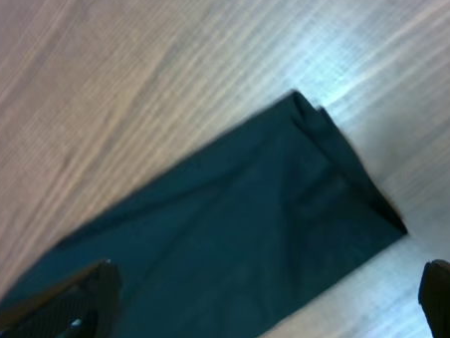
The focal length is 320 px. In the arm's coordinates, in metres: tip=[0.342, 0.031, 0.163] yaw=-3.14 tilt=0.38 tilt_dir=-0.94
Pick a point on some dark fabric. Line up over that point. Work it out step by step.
Dark fabric: at (245, 230)
Going straight down, the gripper lands at: (319, 178)
Gap right in the picture ≈ -0.062 m
Gap up in the picture ≈ -0.049 m
Picture right, in the arm's axes = (cos(yaw), sin(yaw)) = (cos(-3.14), sin(-3.14)) = (-1.000, -0.002)
Picture up, in the arm's axes = (-sin(yaw), cos(yaw)) = (0.002, -1.000)
Move = gap right × picture right + gap up × picture up = -0.062 × (-1.000, -0.002) + (-0.049) × (0.002, -1.000) = (0.062, 0.049) m
Goal = tip + move = (0.342, 0.031) + (0.062, 0.049) = (0.404, 0.080) m
Length of the move = √(0.062² + 0.049²) = 0.079 m
Lined up before moving (within 0.02 m)? 0.079 ≥ 0.02, so no
